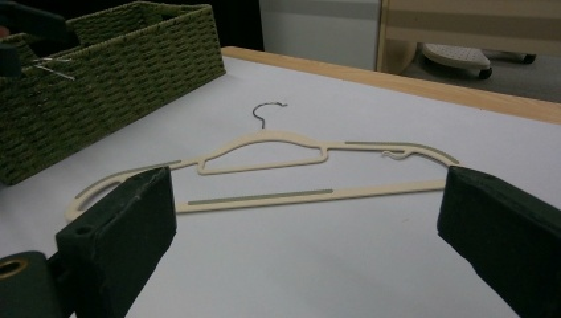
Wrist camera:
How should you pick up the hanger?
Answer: Grip its thin frame gently
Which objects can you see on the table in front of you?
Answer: A hanger and a woven basket
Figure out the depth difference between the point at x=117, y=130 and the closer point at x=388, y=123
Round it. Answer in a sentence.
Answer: From the viewpoint, the point at x=117, y=130 is farther than the point at x=388, y=123 by approximately 7 centimeters.
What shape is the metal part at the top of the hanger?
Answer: A curved hook
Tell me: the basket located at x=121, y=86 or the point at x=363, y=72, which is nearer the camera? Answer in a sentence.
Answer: Of the point at x=363, y=72 and the basket located at x=121, y=86, the one nearer the lens is the basket located at x=121, y=86.
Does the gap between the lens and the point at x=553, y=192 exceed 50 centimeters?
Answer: no
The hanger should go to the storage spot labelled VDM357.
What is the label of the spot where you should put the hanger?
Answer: VDM357
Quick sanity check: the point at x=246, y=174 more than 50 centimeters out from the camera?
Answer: no
